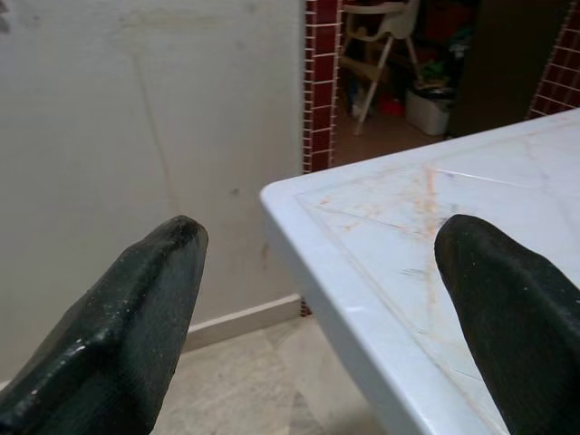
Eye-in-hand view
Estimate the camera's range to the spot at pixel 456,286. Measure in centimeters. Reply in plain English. The z-distance from the camera to the spot at pixel 456,286 is 9.1 cm.
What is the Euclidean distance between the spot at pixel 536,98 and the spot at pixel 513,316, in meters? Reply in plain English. Measured in 3D, the distance from the spot at pixel 536,98 to the spot at pixel 513,316 is 1.325 m.
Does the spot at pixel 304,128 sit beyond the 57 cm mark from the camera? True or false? True
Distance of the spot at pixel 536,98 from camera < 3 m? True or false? True
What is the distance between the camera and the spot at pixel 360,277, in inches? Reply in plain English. The spot at pixel 360,277 has a depth from the camera of 9.8 in.
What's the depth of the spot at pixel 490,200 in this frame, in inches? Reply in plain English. From the viewpoint of this photo, the spot at pixel 490,200 is 12.6 in away.
